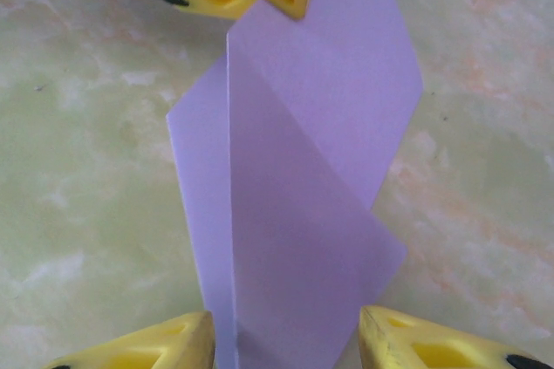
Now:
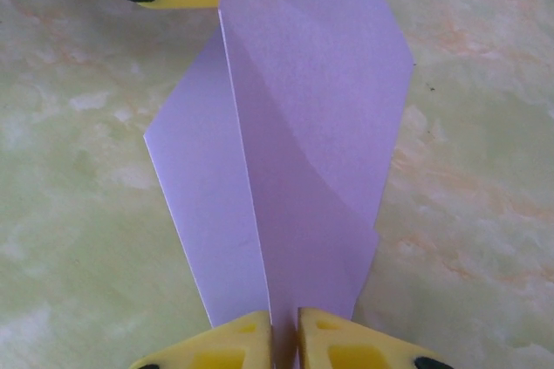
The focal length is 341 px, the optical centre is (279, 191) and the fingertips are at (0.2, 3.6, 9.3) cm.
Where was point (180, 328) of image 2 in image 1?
[194, 291]
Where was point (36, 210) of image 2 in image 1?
[81, 168]
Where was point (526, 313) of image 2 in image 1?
[493, 331]
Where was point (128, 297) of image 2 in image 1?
[153, 257]
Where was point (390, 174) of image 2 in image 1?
[394, 188]
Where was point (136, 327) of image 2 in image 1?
[157, 284]
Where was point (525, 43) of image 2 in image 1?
[536, 90]
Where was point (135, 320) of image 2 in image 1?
[157, 278]
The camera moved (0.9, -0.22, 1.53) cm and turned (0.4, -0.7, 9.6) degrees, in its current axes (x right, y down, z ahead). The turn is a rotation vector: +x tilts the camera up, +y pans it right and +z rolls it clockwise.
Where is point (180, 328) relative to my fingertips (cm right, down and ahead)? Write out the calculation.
Same point in image 1: (194, 291)
Lens distortion: small
Without the rotation = (194, 291) rotated by (-0.4, 0.7, -9.6) degrees = (216, 306)
Disparity in x = 216 - 180 = 36 px
Pixels from centre = 216 - 279 = -63 px
Depth = (focal length · move right - pixels from centre · move ahead) / disparity = (341 · 0.9 - (-63) · 1.53) / 36 = (306.9 - (-96.39)) / 36 = 403.29 / 36 = 11.2 cm
Right of the camera = (x - centre x) · depth / focal length = (180 - 279) · 11.2 / 341 = -3.3 cm
Down from the camera = (y - centre y) · depth / focal length = (328 - 191) · 11.2 / 341 = 4.5 cm
From the fingertips = (right, down, depth) - fingertips = (-3.3, 4.5, 11.2) - (0.2, 3.6, 9.3) = (-3.5, 0.9, 1.9) cm
Between the fingers? maybe
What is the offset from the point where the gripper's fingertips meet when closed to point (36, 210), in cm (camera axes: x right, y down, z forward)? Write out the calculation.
Same point in image 1: (81, 168)
Lens distortion: small
Without the rotation = (81, 168) rotated by (-0.4, 0.7, -9.6) degrees = (86, 203)
Disparity in x = 86 - 36 = 50 px
Pixels from centre = 86 - 279 = -193 px
Depth = (focal length · move right - pixels from centre · move ahead) / disparity = (341 · 0.9 - (-193) · 1.53) / 50 = (306.9 - (-295.29)) / 50 = 602.19 / 50 = 12.0 cm
Right of the camera ≈ -8.7 cm
Down from the camera ≈ 0.7 cm
From the fingertips = (right, down, depth) - fingertips = (-8.7, 0.7, 12.0) - (0.2, 3.6, 9.3) = (-8.9, -2.9, 2.7) cm
Between the fingers? no
